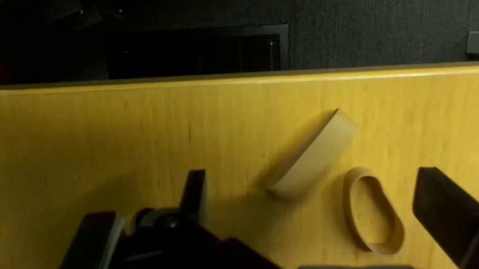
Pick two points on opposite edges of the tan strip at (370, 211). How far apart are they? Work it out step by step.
Real size ~ 2.7 cm
Edges: (347, 225), (390, 201)
Apparent size = sqrt((390 - 347)**2 + (225 - 201)**2) = 49 px
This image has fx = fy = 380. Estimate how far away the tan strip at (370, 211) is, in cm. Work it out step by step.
Depth = focal length * real size / apparent size = 380 * 2.7 / 49 = 20.9 cm
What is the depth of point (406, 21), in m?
0.91
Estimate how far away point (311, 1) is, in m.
0.90
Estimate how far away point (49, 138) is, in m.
0.20
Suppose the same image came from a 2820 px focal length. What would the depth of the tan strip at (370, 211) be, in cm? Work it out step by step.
Depth = focal length * real size / apparent size = 2820 * 2.7 / 49 = 155.4 cm
